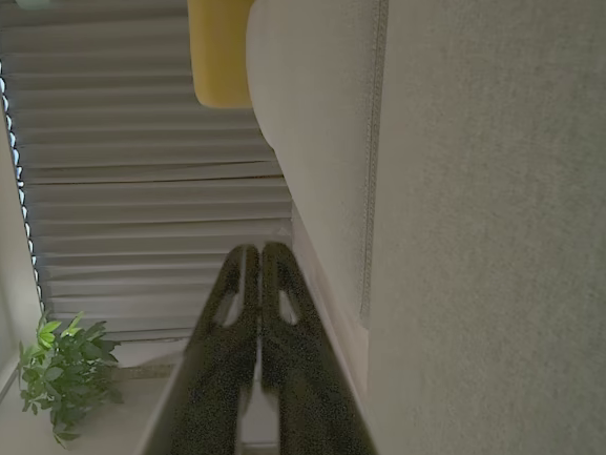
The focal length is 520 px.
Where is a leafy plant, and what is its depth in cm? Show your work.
Location: (69, 362)
Endpoints: (21, 385), (113, 374)
Size in pixels = sqrt((113 - 21)^2 + (385 - 374)^2) = 93 px
Real size: about 58.4 cm
Distance = focal length * real size / size in pixels = 520 * 58.4 / 93 = 326.5 cm
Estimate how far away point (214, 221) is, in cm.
397.2
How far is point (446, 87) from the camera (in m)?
0.26
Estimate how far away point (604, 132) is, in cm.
15.5
